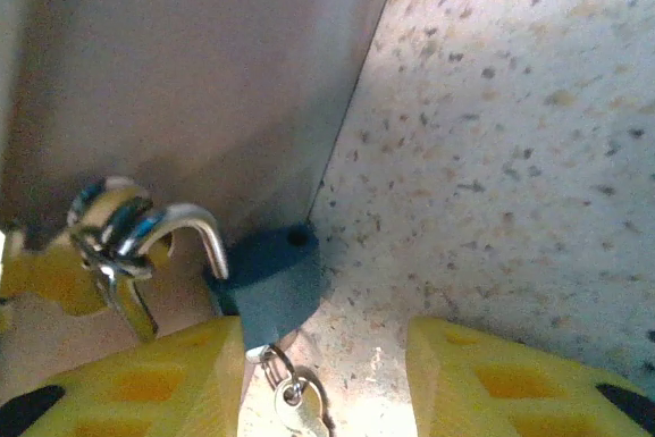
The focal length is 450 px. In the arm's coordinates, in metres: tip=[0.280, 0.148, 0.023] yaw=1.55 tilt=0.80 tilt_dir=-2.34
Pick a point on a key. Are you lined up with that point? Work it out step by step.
Key: at (296, 412)
Going straight down, the gripper lands at: (363, 323)
Offset right in the picture ~ -0.021 m
Offset up in the picture ~ -0.027 m
Picture right, in the arm's axes = (cos(yaw), sin(yaw)) = (cos(1.55), sin(1.55)) = (0.021, 1.000)
Picture up, in the arm's axes = (-sin(yaw), cos(yaw)) = (-1.000, 0.021)
Move = offset right * picture right + offset up * picture up = -0.021 * (0.021, 1.000) + (-0.027) * (-1.000, 0.021) = (0.027, -0.022) m
Goal = tip + move = (0.280, 0.148) + (0.027, -0.022) = (0.307, 0.126) m
Length of the move = sqrt(0.027**2 + (-0.022)**2) = 0.035 m
Lined up (within 0.02 m)? 0.035 >= 0.02, so no
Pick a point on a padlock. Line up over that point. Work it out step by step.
Padlock: at (274, 278)
Going straight down, the gripper lands at: (363, 323)
Offset right in the picture ~ -0.007 m
Offset up in the picture ~ 0.013 m
Picture right, in the arm's axes = (cos(yaw), sin(yaw)) = (cos(1.55), sin(1.55)) = (0.021, 1.000)
Picture up, in the arm's axes = (-sin(yaw), cos(yaw)) = (-1.000, 0.021)
Move = offset right * picture right + offset up * picture up = -0.007 * (0.021, 1.000) + 0.013 * (-1.000, 0.021) = (-0.013, -0.007) m
Goal = tip + move = (0.280, 0.148) + (-0.013, -0.007) = (0.267, 0.141) m
Length of the move = sqrt((-0.013)**2 + (-0.007)**2) = 0.015 m
Lined up to begin with (within 0.02 m)? 0.015 < 0.02, so yes
